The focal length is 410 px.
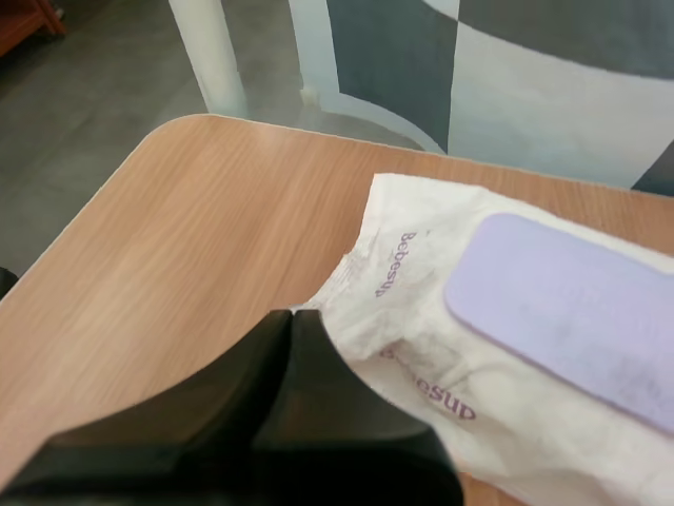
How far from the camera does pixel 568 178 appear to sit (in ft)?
0.96

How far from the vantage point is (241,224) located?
0.936ft

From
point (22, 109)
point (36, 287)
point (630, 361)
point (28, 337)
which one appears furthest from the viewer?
point (22, 109)

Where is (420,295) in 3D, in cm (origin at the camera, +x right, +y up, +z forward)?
(3.2, -1.8, 17.0)

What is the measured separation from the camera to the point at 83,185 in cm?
132.1

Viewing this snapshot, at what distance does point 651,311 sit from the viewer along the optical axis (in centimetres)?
14.9

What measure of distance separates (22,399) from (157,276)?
9.5 cm

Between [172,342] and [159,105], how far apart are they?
5.116ft

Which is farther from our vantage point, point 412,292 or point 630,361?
point 412,292

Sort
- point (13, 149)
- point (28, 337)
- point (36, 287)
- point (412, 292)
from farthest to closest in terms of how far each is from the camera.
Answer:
point (13, 149)
point (36, 287)
point (28, 337)
point (412, 292)

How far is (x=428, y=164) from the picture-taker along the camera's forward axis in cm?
30.8

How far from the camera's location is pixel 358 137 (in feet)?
1.12

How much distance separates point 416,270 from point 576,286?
6.6 cm

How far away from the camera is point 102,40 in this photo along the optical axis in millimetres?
1868

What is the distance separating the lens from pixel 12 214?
4.148ft

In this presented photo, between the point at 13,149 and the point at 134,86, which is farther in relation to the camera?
the point at 134,86

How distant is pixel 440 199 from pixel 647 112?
15.0cm

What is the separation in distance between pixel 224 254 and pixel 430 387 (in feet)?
0.54

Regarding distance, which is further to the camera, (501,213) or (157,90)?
(157,90)

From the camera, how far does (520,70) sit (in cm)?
26.3

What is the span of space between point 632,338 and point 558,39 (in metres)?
0.19

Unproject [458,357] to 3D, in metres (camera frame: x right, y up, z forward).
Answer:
(0.042, -0.039, 0.151)

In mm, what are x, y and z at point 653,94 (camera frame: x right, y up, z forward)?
(185, 94, 243)
